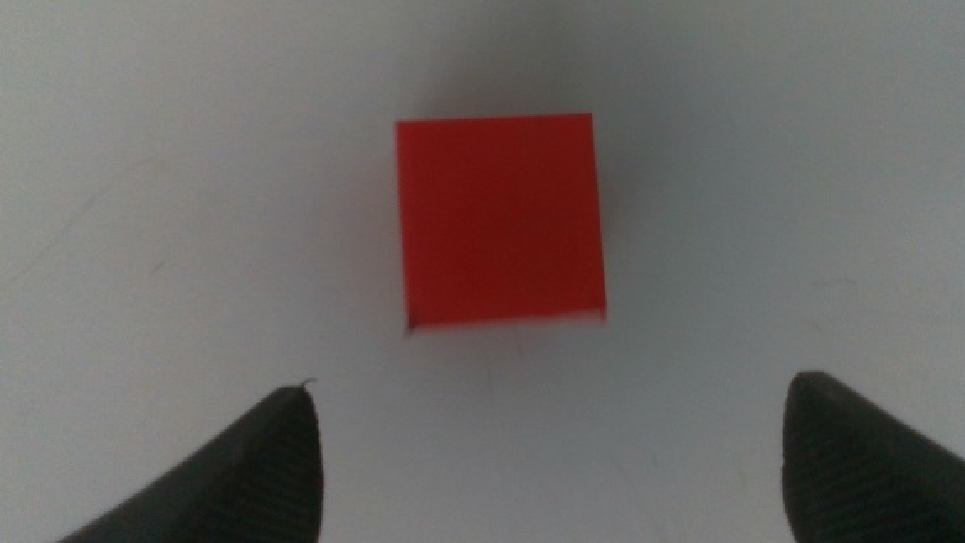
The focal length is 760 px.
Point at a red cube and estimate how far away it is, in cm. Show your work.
Location: (498, 173)
Edges: (495, 118), (506, 318)
Size in pixels = √((506 - 495)² + (318 - 118)²) = 200 px
Real size ≈ 4.9 cm
Depth = focal length · real size / size in pixels = 760 · 4.9 / 200 = 18.6 cm
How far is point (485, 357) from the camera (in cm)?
23.4
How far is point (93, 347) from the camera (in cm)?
21.8
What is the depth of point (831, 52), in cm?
25.2
